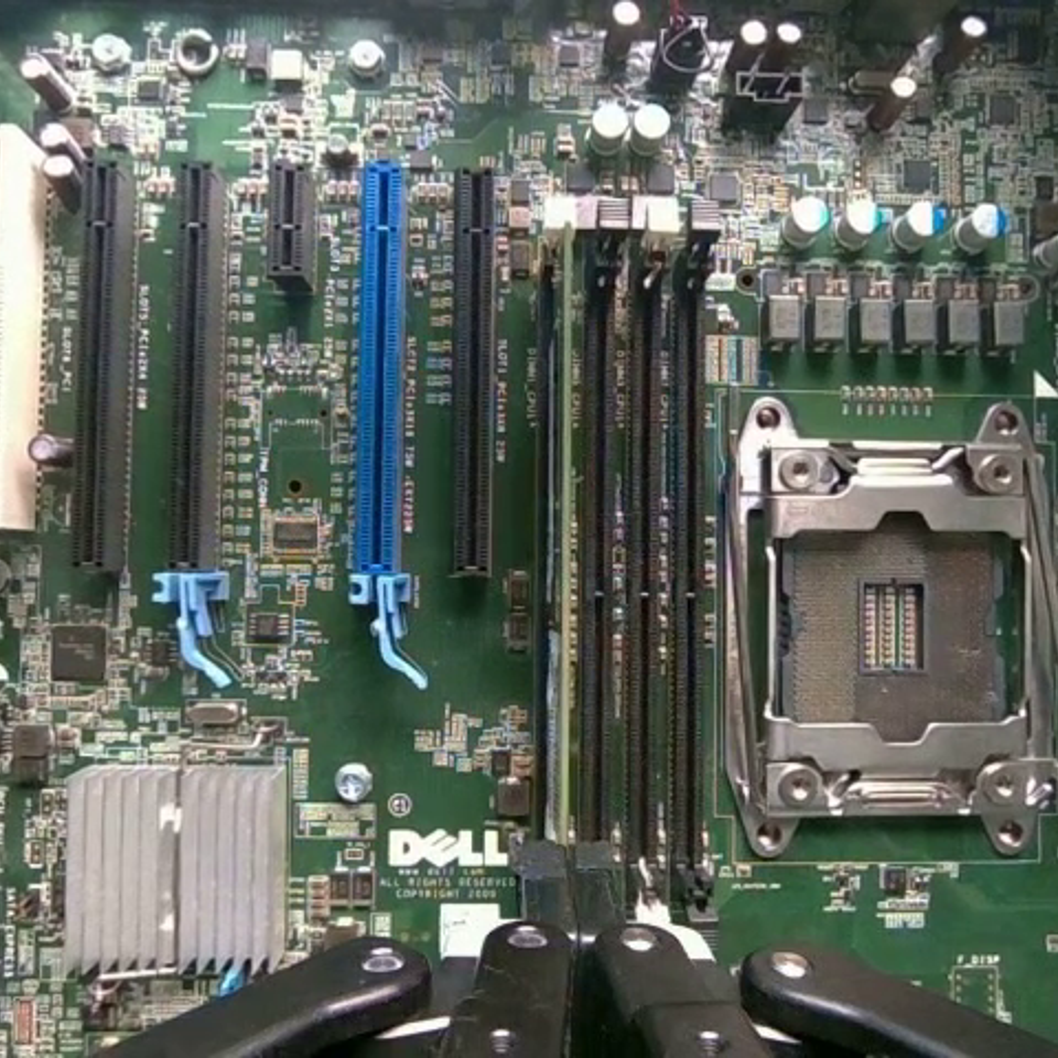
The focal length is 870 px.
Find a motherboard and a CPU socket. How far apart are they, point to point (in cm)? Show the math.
Motherboard: pixel (327, 730), depth ≈ 19.6 cm
CPU socket: pixel (893, 640), depth ≈ 19.8 cm
Difference in the image plane ≈ 13.1 cm
Depth difference = 19.8 − 19.6 = 0.2 cm
Total distance = √(difference in the image plane² + depth difference²) = √(13.1² + 0.2²) = 13.1 cm
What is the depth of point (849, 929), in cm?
19.8
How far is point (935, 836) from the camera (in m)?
0.199
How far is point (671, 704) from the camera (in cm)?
19.6
